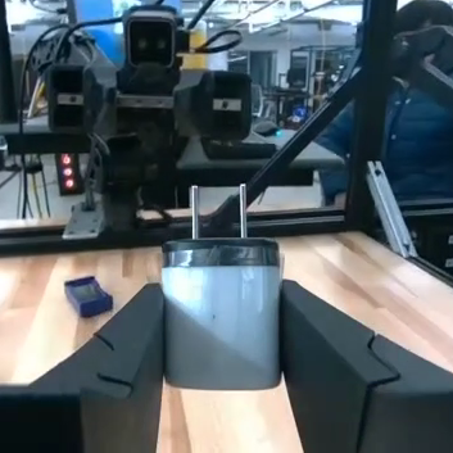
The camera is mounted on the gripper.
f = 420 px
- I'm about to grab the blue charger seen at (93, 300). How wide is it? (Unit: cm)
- Something like 3.6 cm.
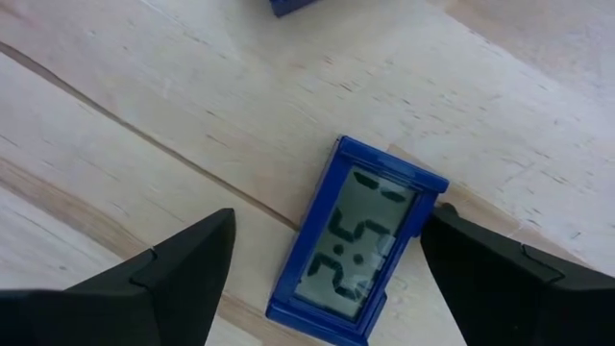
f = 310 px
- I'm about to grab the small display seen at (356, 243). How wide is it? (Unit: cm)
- Something like 2.2 cm.
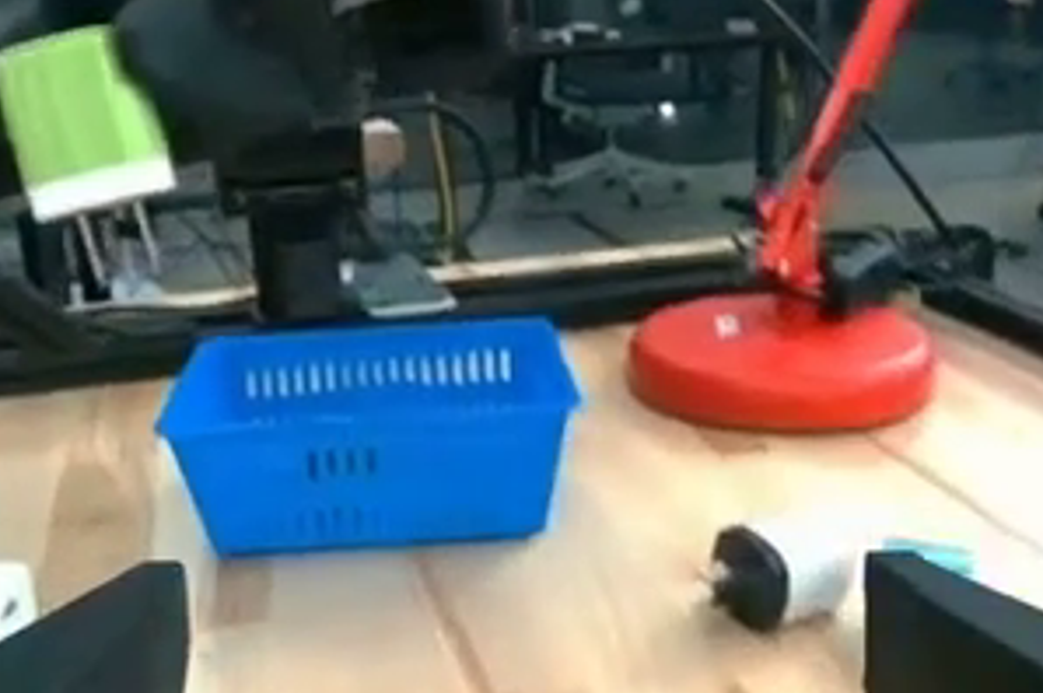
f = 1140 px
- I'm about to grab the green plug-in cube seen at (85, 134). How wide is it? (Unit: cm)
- Something like 2.9 cm.
